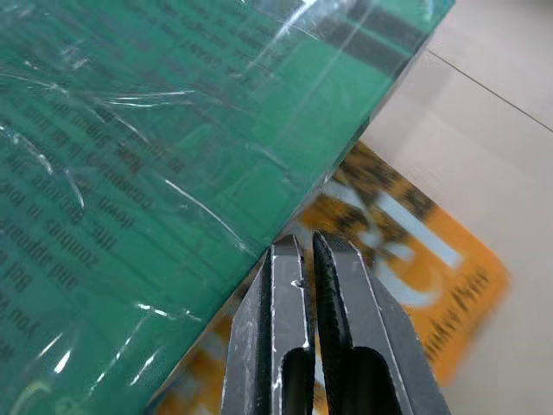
Depth of the spot at pixel column 383, row 344 from the viewer? Answer in a sentence.
It's roughly 6.1 cm from the lens.
Depth of the spot at pixel column 467, row 240 from the viewer? Answer in a sentence.
It's roughly 12.8 cm from the lens.
Depth of the spot at pixel column 327, row 146 from the viewer? Answer in a sentence.
It's roughly 10.2 cm from the lens.
Depth of the spot at pixel column 19, row 159 from the viewer? Answer in a sentence.
It's roughly 9.9 cm from the lens.
Depth of the spot at pixel column 429, row 264 from the viewer? Answer in a sentence.
It's roughly 12.3 cm from the lens.
Depth of the spot at pixel column 205, row 252 from the viewer? Answer in a sentence.
It's roughly 9.2 cm from the lens.
